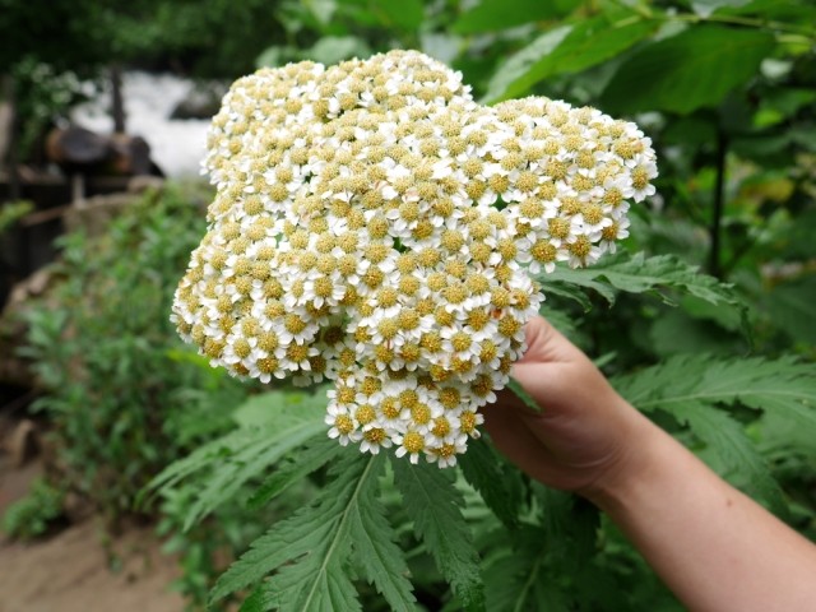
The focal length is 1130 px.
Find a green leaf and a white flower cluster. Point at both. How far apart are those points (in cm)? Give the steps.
Green leaf: at (645, 278), depth ≈ 63.0 cm
White flower cluster: at (394, 239), depth ≈ 60.9 cm
Offset in the image plane ≈ 14.2 cm
Depth offset = 63.0 - 60.9 = 2.1 cm
Total distance = √(offset in the image plane² + depth offset²) = √(14.2² + 2.1²) = 14.4 cm
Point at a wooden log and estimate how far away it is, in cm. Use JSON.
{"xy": [77, 147], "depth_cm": 445.5}
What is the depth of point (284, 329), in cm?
59.2
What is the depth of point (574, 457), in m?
0.697
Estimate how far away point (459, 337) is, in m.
0.575
